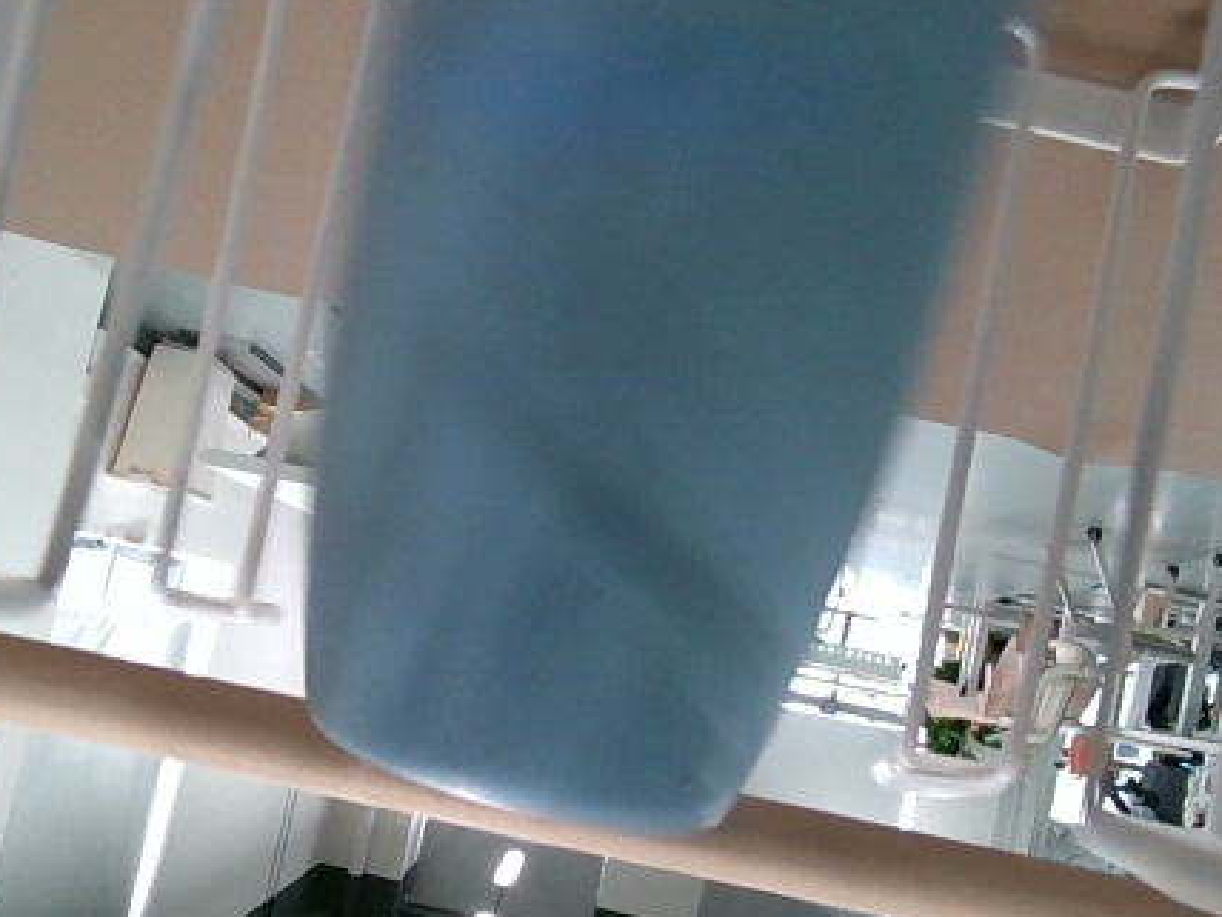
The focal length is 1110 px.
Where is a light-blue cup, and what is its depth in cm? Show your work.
Position in the image: (643, 361)
Endpoints: (356, 257), (912, 373)
Size in pixels = sqrt((912 - 356)^2 + (373 - 257)^2) = 568 px
Real size: about 6.1 cm
Distance from the camera = focal length * real size / size in pixels = 1110 * 6.1 / 568 = 11.9 cm
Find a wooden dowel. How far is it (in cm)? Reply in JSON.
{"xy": [15, 687], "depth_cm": 16.4}
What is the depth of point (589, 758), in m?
0.12
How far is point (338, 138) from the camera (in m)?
0.35
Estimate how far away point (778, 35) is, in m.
0.10
